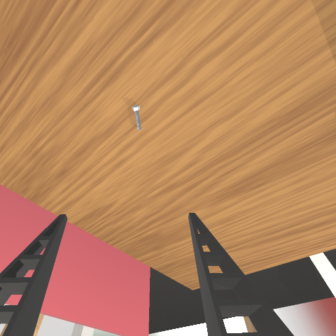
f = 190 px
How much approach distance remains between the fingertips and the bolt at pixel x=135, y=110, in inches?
7.4 inches.
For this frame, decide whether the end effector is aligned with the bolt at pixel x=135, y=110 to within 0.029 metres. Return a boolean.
True
